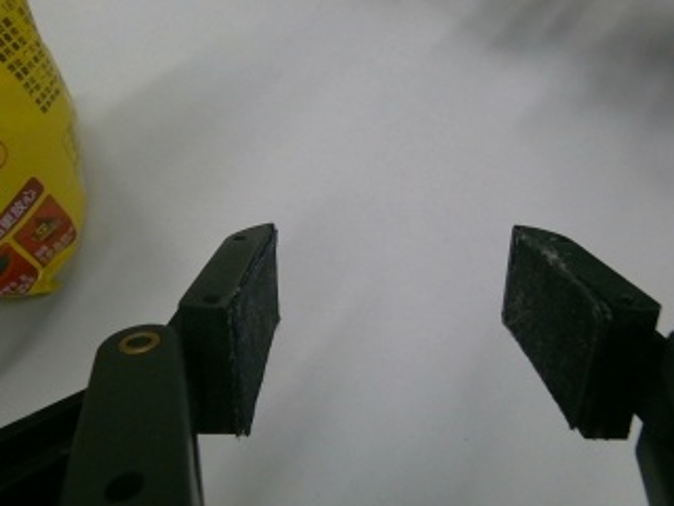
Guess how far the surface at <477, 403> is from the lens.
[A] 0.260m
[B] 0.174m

B

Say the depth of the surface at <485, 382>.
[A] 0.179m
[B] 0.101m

A

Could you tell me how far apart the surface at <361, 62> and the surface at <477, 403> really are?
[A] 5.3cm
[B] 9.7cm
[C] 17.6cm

C

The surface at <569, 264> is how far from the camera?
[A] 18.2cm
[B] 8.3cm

B

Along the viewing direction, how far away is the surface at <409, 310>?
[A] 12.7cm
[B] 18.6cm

B

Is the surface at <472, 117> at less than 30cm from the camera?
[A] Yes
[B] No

A

